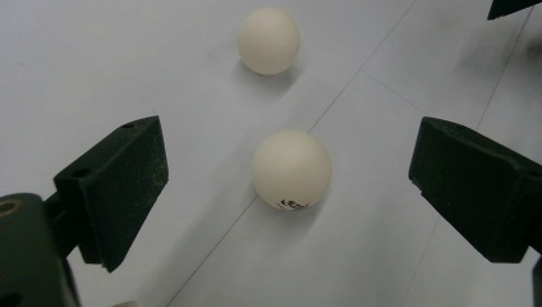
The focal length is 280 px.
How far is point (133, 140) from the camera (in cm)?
7.7
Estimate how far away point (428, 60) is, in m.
0.222
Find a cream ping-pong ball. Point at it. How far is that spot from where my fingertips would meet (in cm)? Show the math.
Where the fingertips would meet: pixel (283, 141), depth ≈ 10.8 cm
Cream ping-pong ball: pixel (292, 168), depth ≈ 12.2 cm
Forward = object depth - fingertip depth = 12.2 - 10.8 = 1.4 cm
Right of the fingertips ≈ 0.5 cm
Down from the fingertips ≈ 1.1 cm
Straight-line distance = √(forward² + right² + down²) = √(1.4² + 0.5² + 1.1²) = 1.8 cm
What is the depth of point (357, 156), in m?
0.172
